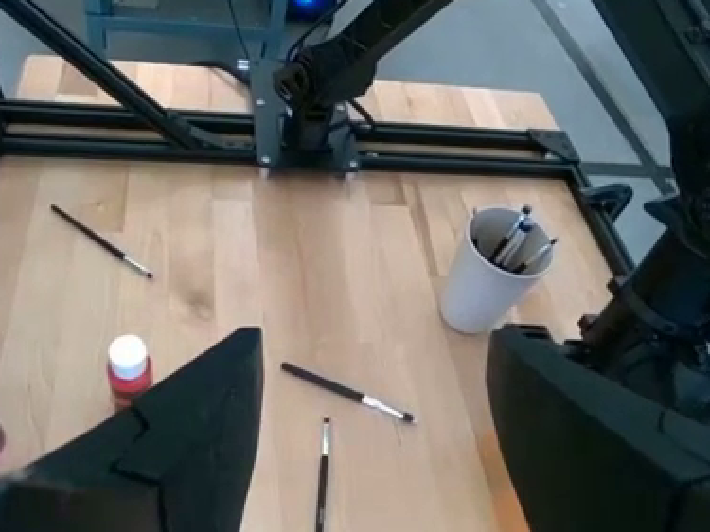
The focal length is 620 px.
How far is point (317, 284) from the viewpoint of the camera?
25.60 inches

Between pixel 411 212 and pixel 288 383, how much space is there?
27.9 cm

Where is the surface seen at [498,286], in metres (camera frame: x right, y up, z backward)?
(0.131, -0.019, -0.573)

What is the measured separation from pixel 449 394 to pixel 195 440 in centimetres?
55.8

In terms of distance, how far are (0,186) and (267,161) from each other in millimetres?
291

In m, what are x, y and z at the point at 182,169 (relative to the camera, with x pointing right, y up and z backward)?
(-0.203, 0.114, -0.709)

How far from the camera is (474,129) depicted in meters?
0.85

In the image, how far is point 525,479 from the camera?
0.09m

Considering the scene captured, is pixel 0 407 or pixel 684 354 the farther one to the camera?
pixel 0 407

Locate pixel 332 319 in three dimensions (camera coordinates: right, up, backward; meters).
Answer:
(-0.024, -0.053, -0.627)

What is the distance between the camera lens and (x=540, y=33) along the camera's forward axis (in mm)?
2874

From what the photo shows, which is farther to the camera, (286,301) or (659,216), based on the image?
(286,301)

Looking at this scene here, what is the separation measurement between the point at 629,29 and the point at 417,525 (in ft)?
1.33

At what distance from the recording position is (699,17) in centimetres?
36.9

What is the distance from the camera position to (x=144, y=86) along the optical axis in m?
0.78

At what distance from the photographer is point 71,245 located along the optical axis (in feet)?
2.00

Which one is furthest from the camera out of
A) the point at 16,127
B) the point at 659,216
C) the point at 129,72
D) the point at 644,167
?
the point at 644,167

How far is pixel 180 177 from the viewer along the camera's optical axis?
70.0 centimetres

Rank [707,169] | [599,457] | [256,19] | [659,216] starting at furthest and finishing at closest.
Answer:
[256,19]
[659,216]
[707,169]
[599,457]

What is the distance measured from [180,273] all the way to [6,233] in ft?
0.59

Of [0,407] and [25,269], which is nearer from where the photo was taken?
[0,407]

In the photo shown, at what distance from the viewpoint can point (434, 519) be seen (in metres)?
0.53

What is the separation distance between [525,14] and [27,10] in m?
2.85
